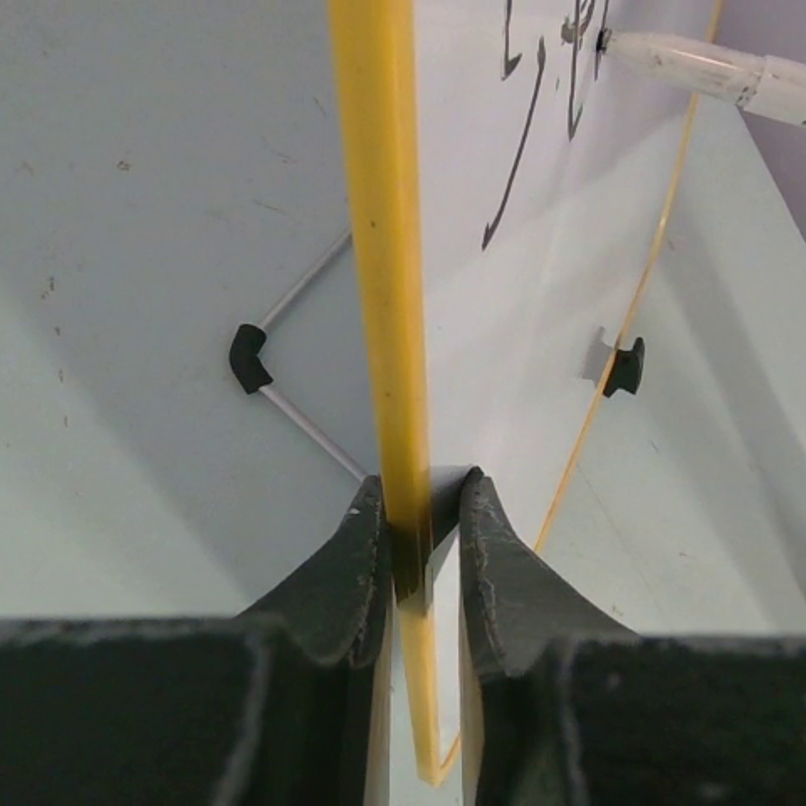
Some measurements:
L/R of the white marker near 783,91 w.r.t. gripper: Right
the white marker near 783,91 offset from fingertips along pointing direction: 4.8 centimeters
